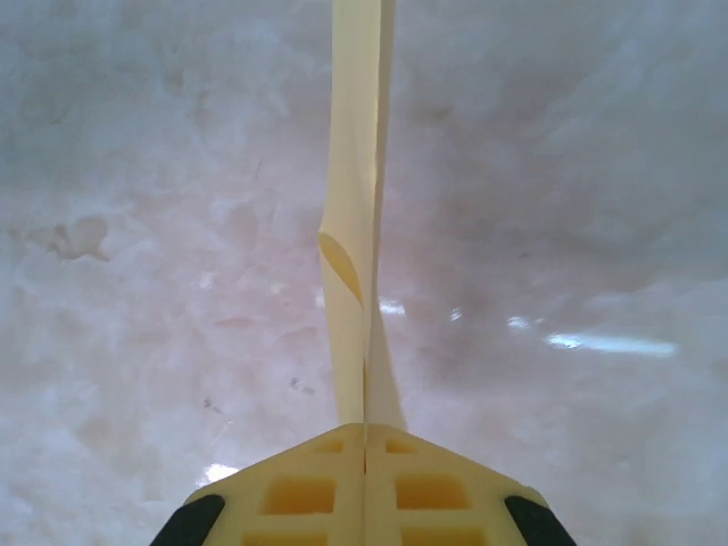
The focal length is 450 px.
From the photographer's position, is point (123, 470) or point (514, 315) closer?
point (514, 315)

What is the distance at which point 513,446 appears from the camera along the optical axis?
0.203 m

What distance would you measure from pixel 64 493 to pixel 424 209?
0.261 metres

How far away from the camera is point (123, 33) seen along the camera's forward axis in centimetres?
25.8

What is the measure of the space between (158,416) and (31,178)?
166mm

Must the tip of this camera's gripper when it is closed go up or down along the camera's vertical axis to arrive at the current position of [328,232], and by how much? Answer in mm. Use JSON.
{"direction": "up", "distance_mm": 58}

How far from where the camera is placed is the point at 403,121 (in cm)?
22.0

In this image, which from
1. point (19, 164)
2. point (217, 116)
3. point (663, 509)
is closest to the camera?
point (663, 509)

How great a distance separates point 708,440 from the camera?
18.7 centimetres

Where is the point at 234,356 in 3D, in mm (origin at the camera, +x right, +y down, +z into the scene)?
(-68, 41, 235)

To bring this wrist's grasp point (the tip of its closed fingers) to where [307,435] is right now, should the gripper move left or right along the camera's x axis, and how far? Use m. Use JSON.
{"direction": "left", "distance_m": 0.029}

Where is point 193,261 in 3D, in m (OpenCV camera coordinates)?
(-0.093, -0.009, 0.243)

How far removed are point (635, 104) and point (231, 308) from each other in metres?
0.217

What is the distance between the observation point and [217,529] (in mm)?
55

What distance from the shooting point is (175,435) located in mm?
242

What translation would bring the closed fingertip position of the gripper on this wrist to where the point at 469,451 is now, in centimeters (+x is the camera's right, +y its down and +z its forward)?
(4.8, 4.5, 11.4)

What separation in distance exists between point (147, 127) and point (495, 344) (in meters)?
0.222

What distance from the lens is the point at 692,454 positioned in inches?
7.39

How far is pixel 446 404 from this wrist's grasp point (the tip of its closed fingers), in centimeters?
12.6

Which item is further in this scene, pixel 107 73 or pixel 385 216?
pixel 107 73

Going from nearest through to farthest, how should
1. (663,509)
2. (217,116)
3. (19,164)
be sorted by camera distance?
1. (663,509)
2. (217,116)
3. (19,164)

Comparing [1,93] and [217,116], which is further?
[1,93]

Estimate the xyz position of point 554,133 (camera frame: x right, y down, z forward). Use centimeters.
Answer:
(8.7, -6.6, 20.4)

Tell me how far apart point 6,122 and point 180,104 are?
4.81 inches

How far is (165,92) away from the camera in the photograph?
0.250 m

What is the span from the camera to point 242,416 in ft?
0.765
